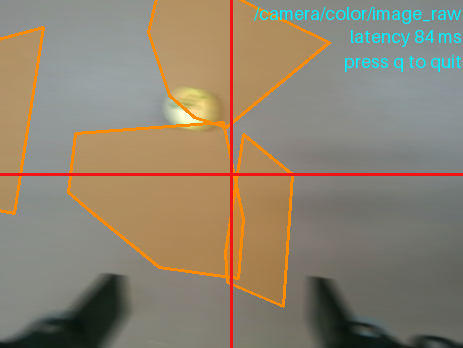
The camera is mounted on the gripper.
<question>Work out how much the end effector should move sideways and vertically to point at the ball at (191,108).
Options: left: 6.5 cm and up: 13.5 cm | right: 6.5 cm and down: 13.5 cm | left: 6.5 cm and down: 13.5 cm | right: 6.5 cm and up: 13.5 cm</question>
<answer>left: 6.5 cm and up: 13.5 cm</answer>
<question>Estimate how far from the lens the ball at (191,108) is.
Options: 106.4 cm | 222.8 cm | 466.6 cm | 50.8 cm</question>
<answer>50.8 cm</answer>
